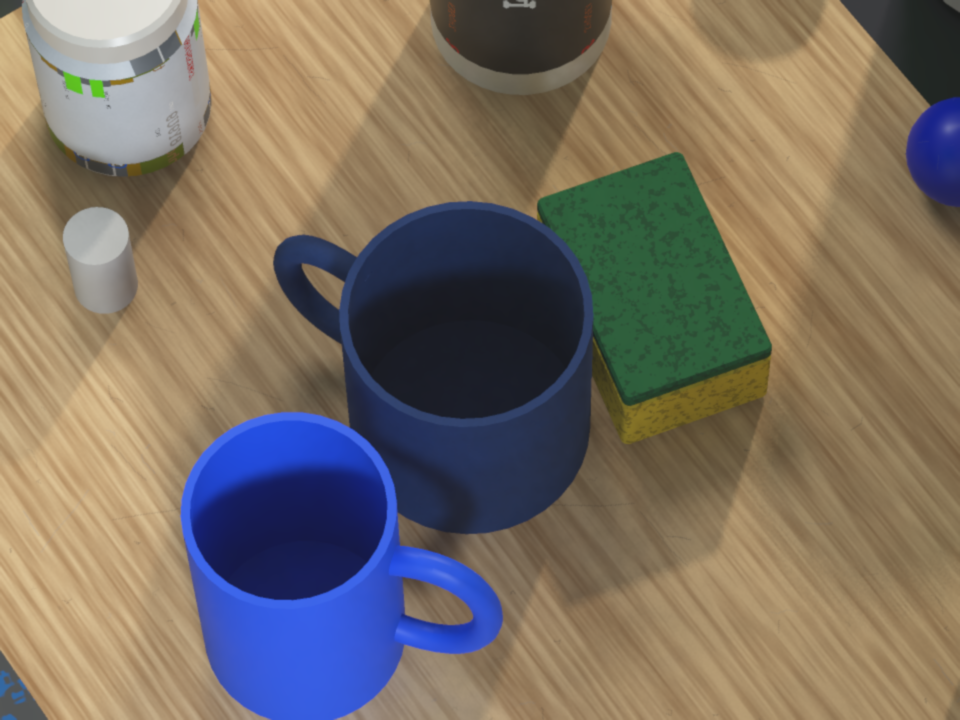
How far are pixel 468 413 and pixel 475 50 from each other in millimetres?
139

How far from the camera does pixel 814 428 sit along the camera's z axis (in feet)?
4.641

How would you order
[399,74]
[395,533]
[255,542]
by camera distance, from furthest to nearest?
1. [399,74]
2. [255,542]
3. [395,533]

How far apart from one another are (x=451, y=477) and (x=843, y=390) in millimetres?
157

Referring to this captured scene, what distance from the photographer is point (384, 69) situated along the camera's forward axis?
148.3cm

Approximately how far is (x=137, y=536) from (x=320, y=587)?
69 mm

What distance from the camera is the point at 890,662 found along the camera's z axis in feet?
4.507

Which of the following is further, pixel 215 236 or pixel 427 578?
pixel 215 236

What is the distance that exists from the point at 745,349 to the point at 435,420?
0.128 m

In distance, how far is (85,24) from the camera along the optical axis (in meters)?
1.383

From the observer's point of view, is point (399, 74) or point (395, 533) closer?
point (395, 533)

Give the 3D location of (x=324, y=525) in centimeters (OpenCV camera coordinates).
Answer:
(-5.4, 5.7, 137.9)

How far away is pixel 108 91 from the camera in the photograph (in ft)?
4.602

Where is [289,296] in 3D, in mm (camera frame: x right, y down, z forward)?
(-67, -22, 1401)

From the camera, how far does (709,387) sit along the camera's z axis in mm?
1394

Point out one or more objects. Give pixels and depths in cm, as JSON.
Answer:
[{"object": "mug", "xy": [307, 541], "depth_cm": 139.3}]

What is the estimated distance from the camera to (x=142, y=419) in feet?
4.657

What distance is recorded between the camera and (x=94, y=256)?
4.615 ft
